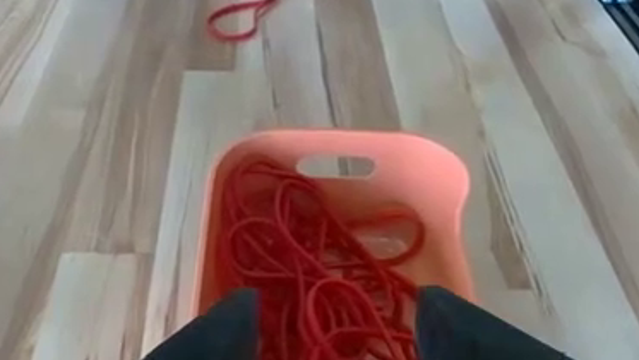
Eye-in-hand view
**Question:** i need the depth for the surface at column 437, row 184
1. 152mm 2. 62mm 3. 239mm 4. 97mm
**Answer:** 3. 239mm

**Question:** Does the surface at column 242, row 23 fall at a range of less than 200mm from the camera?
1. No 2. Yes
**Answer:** 1. No

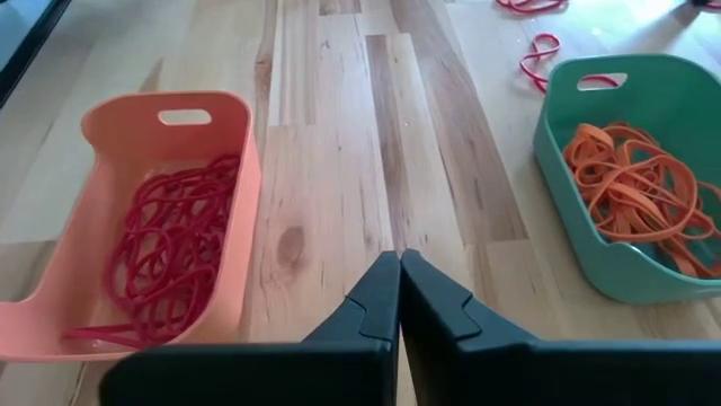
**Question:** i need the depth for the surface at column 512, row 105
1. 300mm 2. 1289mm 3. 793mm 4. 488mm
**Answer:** 1. 300mm

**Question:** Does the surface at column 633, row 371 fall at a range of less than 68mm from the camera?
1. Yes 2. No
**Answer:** 1. Yes

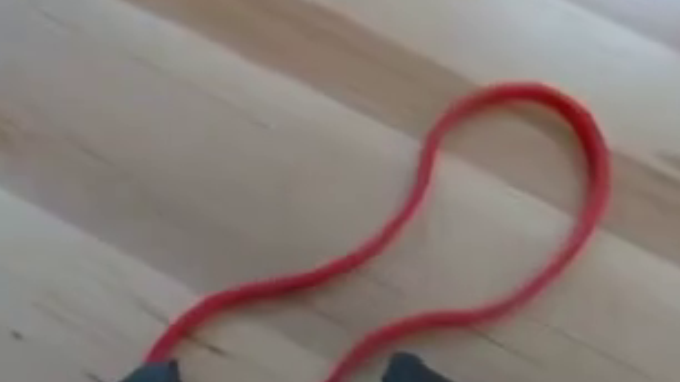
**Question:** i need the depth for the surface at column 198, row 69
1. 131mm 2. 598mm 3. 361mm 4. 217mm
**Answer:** 1. 131mm

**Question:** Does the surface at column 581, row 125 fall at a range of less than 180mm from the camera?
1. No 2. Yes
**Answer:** 2. Yes

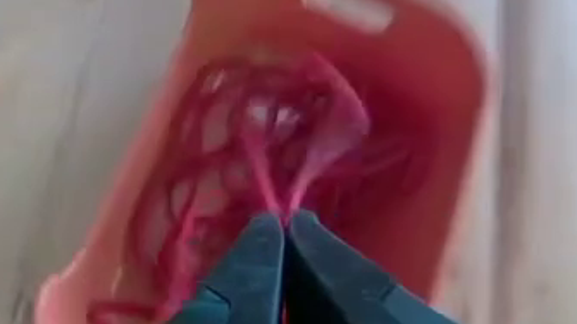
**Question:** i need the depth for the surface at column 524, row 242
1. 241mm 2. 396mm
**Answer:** 1. 241mm

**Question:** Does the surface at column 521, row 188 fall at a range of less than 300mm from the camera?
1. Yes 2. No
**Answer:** 1. Yes

